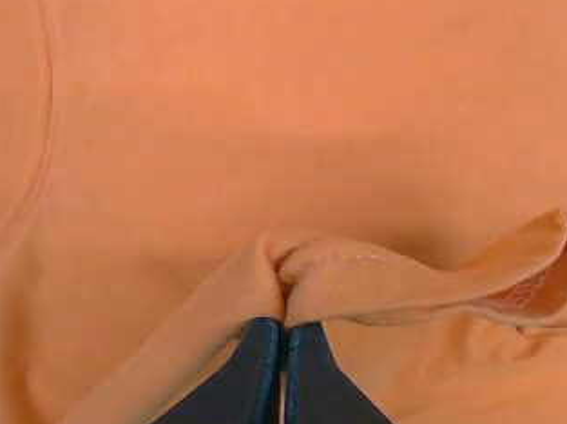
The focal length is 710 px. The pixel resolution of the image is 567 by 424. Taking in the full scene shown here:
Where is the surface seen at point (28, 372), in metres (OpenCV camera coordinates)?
(-0.092, 0.058, 0.258)

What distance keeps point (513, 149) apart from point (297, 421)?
19.8cm

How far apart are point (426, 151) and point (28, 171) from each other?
0.143m

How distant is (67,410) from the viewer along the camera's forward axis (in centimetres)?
25.7

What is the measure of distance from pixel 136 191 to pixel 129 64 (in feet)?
0.147

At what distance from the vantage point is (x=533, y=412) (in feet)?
0.849

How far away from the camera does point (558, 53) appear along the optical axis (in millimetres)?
258

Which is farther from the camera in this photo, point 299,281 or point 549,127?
point 549,127

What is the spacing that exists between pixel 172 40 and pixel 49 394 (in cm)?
13.4

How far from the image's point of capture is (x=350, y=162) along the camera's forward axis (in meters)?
0.258

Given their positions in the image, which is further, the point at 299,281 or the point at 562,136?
the point at 562,136

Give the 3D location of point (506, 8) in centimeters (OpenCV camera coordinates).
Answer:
(8.2, -7.4, 25.7)

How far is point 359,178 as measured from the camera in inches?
10.16

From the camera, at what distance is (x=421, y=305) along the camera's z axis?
0.559ft

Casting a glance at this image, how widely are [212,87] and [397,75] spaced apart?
0.067m

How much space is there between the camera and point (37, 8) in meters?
0.253

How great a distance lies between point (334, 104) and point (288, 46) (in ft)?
0.086

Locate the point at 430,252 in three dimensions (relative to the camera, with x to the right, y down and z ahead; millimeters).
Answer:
(54, 15, 259)

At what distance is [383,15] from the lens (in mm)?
256

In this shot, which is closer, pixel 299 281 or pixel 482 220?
pixel 299 281

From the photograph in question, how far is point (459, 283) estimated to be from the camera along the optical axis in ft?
0.589
